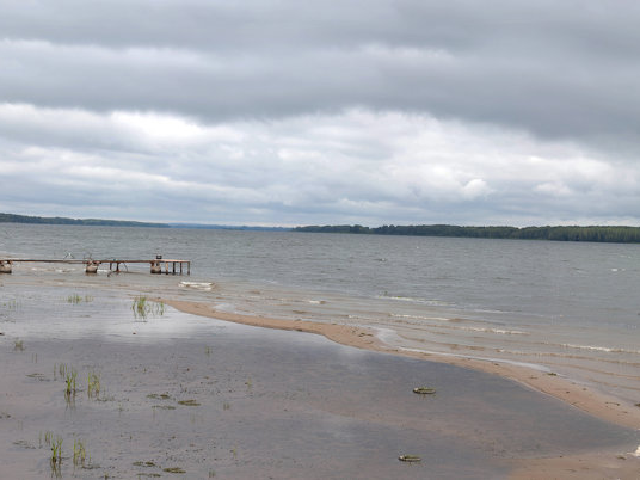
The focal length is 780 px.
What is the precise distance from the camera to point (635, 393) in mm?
16946

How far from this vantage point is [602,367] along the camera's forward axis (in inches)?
805

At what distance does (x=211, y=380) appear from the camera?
15750 mm

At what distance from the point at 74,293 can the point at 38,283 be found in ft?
22.4

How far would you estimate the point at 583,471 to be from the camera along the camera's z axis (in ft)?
35.4

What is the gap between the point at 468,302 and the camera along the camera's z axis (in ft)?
134

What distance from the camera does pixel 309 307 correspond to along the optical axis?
34.3 metres

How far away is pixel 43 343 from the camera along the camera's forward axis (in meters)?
19.3

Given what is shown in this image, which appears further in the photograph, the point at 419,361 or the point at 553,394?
the point at 419,361

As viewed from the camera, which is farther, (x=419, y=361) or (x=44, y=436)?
(x=419, y=361)

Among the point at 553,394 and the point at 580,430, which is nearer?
the point at 580,430

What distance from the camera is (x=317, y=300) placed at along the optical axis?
38.8 m

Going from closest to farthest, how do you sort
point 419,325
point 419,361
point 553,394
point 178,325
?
1. point 553,394
2. point 419,361
3. point 178,325
4. point 419,325

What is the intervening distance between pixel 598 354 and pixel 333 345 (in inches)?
309

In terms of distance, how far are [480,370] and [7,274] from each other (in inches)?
1490

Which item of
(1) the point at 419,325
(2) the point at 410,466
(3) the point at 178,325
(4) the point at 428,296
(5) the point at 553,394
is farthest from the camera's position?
(4) the point at 428,296

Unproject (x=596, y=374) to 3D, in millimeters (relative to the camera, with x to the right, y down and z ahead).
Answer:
(6755, 3284, 19211)

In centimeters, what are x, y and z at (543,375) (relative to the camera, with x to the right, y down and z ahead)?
(522, 316, 1830)

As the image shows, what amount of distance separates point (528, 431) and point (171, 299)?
24.3 m

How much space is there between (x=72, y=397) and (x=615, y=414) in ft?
32.3

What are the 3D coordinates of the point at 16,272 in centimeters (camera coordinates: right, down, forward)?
(-1983, 213, 5030)

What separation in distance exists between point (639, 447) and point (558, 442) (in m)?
1.23

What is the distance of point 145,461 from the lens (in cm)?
1019
